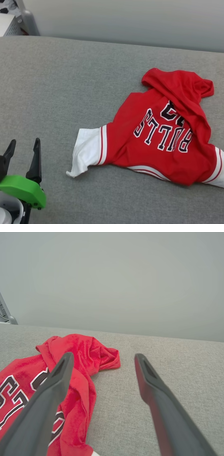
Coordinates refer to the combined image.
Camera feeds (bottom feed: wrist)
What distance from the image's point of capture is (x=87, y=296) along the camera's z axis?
573mm

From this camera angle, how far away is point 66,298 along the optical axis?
606 mm

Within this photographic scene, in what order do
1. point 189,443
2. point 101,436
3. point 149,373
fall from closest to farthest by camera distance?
point 189,443, point 149,373, point 101,436

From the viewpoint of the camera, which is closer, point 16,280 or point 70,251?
point 70,251

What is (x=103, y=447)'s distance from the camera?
186 mm

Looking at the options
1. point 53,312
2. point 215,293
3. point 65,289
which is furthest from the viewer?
point 53,312

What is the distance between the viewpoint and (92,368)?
0.25 meters

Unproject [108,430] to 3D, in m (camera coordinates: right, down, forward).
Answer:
(-0.004, 0.114, 0.201)

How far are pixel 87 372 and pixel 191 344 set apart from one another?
0.882ft

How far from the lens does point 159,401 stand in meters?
0.07

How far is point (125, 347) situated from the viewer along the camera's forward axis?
0.35m

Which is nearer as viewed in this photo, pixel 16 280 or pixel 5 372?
pixel 5 372

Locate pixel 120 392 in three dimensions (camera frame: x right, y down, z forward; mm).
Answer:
(13, 78, 249)

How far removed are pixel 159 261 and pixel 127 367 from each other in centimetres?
33.2

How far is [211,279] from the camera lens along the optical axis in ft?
1.44

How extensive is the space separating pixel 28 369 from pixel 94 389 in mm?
109

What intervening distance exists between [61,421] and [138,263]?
456 mm

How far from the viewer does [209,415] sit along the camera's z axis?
223 millimetres

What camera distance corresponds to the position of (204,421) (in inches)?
8.50

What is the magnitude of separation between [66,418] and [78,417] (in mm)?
14

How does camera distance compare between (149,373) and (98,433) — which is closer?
(149,373)

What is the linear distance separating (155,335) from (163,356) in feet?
0.90

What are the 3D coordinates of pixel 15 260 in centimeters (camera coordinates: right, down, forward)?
(-38.4, -33.2, 56.5)
